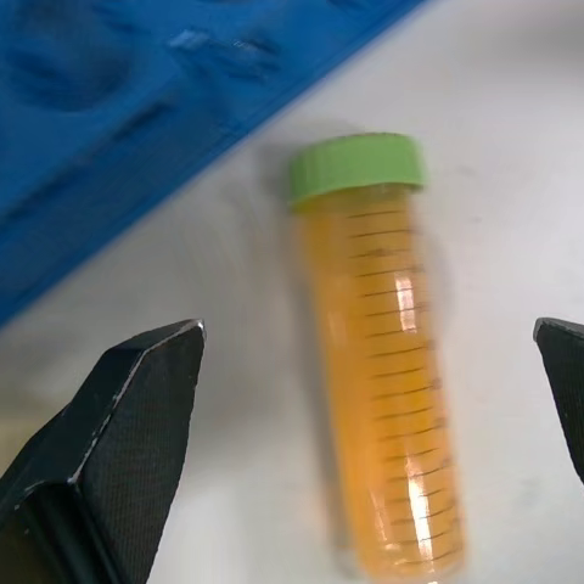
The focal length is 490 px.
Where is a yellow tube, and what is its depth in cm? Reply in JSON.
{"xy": [382, 365], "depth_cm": 12.6}
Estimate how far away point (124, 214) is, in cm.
13.7
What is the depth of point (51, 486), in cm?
5.5
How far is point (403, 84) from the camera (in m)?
0.146
